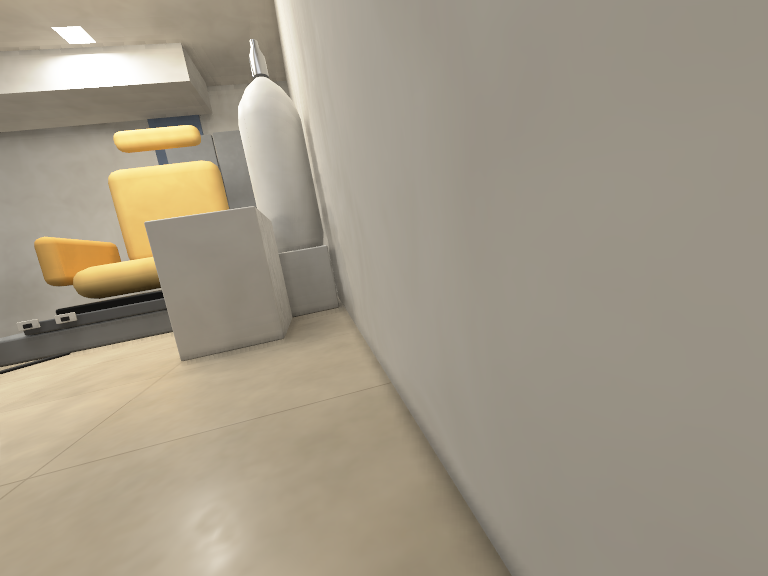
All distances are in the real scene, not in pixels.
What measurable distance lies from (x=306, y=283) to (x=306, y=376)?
3.843ft

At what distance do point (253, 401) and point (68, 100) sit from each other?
5.33 m

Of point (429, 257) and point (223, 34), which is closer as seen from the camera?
point (429, 257)

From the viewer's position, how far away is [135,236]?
11.142 feet

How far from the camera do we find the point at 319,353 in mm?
1161

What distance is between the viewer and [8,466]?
0.72 m

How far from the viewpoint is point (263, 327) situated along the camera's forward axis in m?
1.47

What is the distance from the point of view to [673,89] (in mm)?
104

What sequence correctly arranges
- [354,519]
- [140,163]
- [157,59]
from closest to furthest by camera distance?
[354,519] → [157,59] → [140,163]

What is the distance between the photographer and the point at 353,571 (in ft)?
1.12

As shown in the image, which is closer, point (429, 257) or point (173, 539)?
point (429, 257)

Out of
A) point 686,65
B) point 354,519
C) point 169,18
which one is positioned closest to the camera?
point 686,65

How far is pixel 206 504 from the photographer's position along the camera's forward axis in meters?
0.48

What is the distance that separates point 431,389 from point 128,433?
2.607 ft

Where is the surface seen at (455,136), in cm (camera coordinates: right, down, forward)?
(5.5, -11.7, 24.6)

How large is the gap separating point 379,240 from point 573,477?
18.57 inches

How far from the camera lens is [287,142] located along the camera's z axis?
1977mm

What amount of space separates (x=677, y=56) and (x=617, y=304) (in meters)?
0.09

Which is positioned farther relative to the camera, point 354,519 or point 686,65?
point 354,519

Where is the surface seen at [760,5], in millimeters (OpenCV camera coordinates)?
(97, -73, 82)

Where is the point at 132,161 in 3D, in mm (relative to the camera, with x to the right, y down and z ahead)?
(-3739, -1880, 4742)

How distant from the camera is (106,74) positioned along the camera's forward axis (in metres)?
3.76

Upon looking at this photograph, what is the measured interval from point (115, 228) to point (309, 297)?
179.03 inches
